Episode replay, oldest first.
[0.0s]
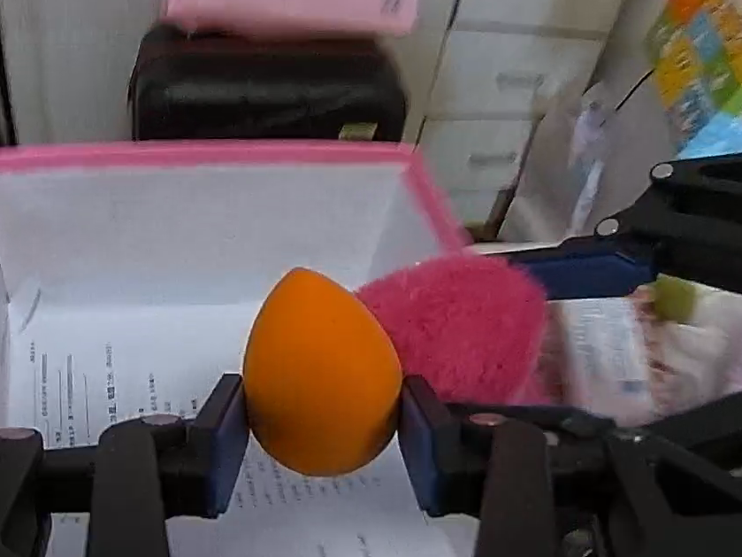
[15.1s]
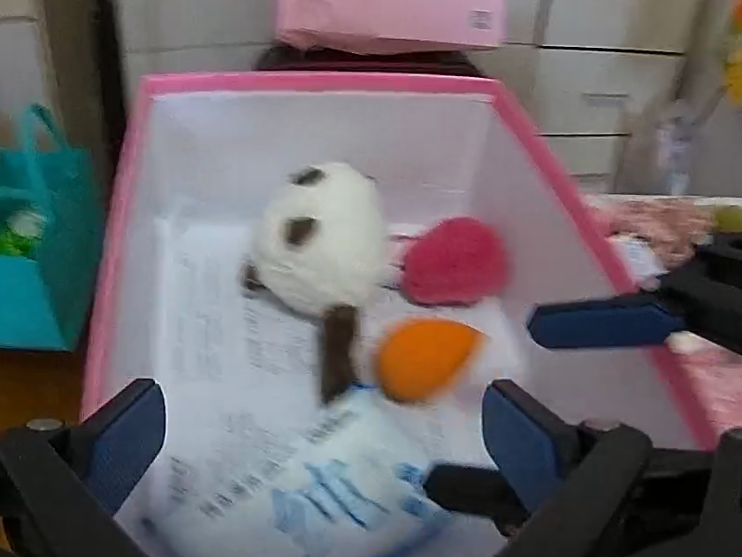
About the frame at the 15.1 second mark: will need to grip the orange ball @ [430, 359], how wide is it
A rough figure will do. 2 inches or so.
